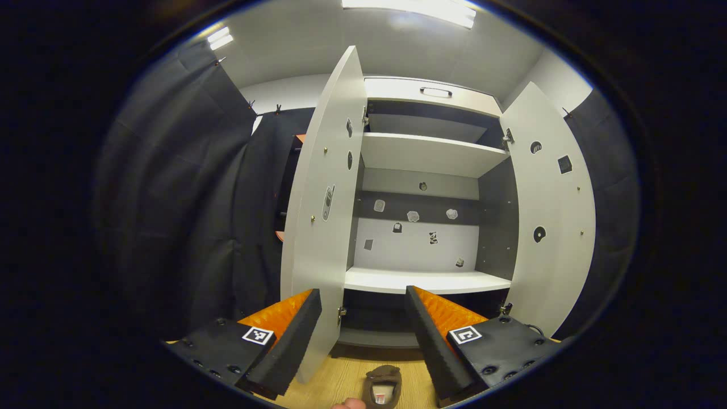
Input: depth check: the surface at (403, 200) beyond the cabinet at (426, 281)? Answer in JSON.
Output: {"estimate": true}
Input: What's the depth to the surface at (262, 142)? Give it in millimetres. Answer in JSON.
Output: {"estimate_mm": 917}
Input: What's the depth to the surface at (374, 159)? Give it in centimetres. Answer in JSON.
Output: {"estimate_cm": 71.3}
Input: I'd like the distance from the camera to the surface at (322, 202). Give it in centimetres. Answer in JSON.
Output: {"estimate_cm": 23.9}
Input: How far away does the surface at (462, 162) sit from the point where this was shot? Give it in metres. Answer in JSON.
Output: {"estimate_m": 0.607}
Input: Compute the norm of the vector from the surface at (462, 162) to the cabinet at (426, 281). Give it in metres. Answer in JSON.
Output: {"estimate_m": 0.509}
